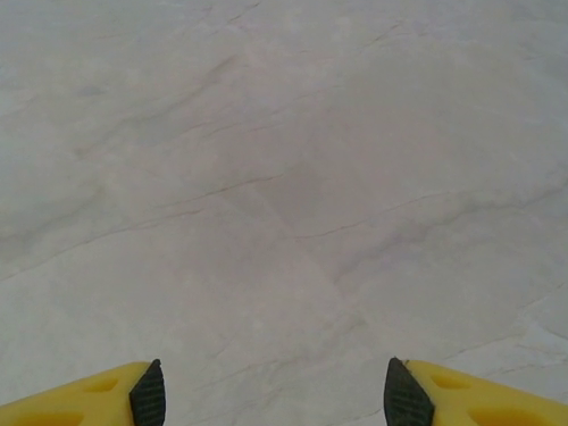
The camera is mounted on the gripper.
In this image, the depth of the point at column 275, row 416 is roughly 19 centimeters.
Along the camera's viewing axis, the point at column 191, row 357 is 20 centimeters out.
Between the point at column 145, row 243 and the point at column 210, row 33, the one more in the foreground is the point at column 145, row 243.
